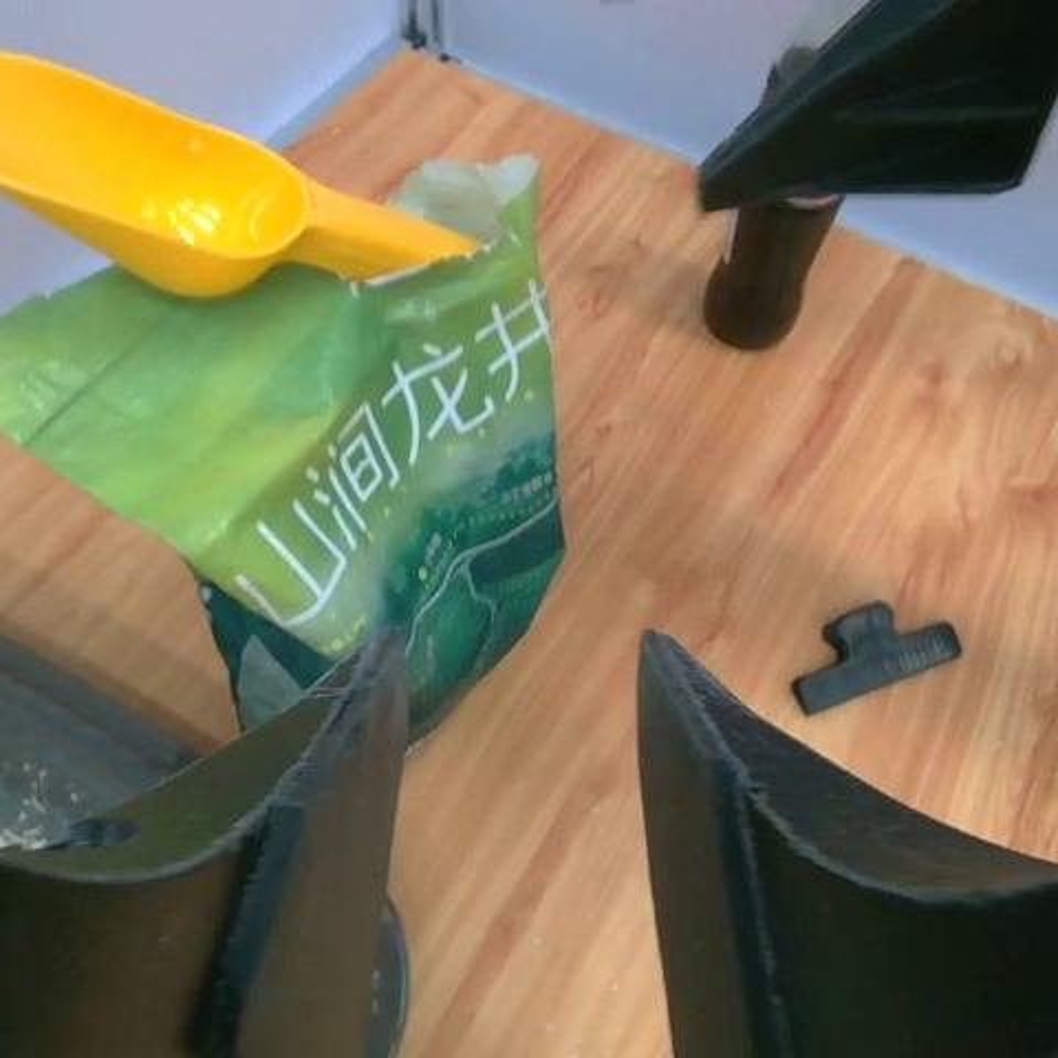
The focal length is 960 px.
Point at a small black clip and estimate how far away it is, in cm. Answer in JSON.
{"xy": [884, 655], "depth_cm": 51.9}
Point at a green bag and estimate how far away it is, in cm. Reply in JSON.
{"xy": [307, 419], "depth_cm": 33.6}
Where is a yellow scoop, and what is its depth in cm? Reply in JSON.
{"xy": [157, 186], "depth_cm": 31.5}
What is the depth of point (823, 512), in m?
0.578
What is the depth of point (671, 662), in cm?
12.7
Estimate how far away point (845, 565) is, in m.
0.560
